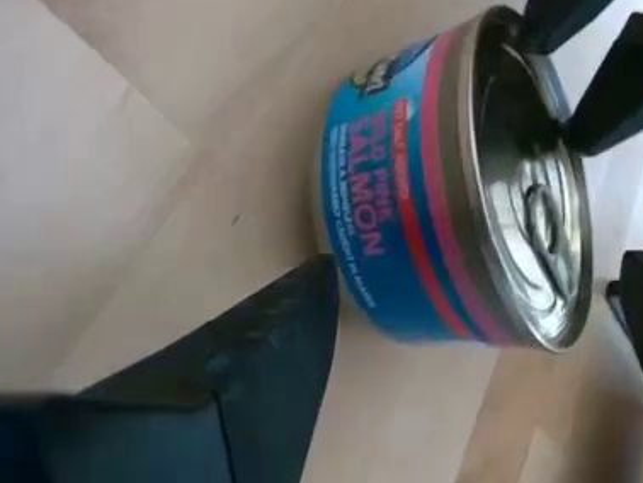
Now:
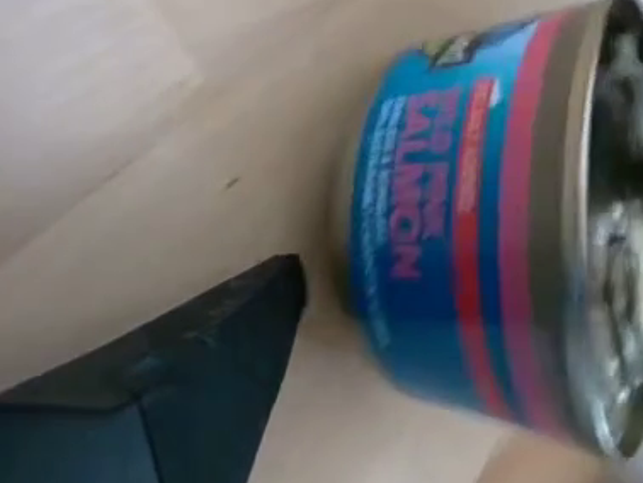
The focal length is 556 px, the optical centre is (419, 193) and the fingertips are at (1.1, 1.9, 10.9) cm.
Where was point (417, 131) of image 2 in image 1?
[360, 149]
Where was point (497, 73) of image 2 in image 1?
[408, 94]
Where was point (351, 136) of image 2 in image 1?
[313, 161]
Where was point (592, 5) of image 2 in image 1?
[468, 25]
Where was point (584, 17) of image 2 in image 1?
[462, 38]
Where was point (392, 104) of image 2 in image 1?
[338, 131]
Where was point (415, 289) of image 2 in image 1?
[384, 262]
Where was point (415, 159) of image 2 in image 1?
[363, 168]
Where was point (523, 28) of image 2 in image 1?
[422, 51]
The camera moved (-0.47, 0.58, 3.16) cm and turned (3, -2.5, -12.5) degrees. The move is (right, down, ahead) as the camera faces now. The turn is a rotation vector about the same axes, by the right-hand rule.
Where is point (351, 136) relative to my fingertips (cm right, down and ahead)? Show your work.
In image 1: (313, 161)
Lens distortion: small
With the camera's turn undone = (313, 161) rotated by (-3, 2.5, 12.5) degrees = (344, 171)
Shift in y = 171 − 136 = 35 px
Pixels from centre = 171 − 193 = -22 px
Depth = (focal length × move down − pixels from centre × move ahead) / shift = (556 × 0.58 − (-22) × 3.16) / 35 = (322.48 − (-69.52)) / 35 = 392 / 35 = 11.2 cm
Right of the camera = (x − centre x) × depth / focal length = (351 − 419) × 11.2 / 556 = -1.4 cm
Down from the camera = (y − centre y) × depth / focal length = (136 − 193) × 11.2 / 556 = -1.1 cm
Offset = (right, down, depth) − fingertips = (-1.4, -1.1, 11.2) − (1.1, 1.9, 10.9) = (-2.5, -3.0, 0.3) cm
Between the fingers? no
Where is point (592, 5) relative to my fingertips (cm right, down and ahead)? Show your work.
In image 1: (468, 25)
Lens distortion: small
With the camera's turn undone = (468, 25) rotated by (-3, 2.5, 12.5) degrees = (523, 72)
Shift in x = 523 − 592 = -69 px
Pixels from centre = 523 − 419 = 104 px
Depth = (focal length × move right − pixels from centre × move ahead) / shift = (556 × (-0.47) − 104 × 3.16) / (-69) = (-261.32 − 328.64) / (-69) = -589.96 / (-69) = 8.6 cm
Right of the camera = (x − centre x) × depth / focal length = (592 − 419) × 8.6 / 556 = 2.7 cm
Down from the camera = (y − centre y) × depth / focal length = (5 − 193) × 8.6 / 556 = -2.9 cm
Offset = (right, down, depth) − fingertips = (2.7, -2.9, 8.6) − (1.1, 1.9, 10.9) = (1.6, -4.8, -2.3) cm
Between the fingers? no
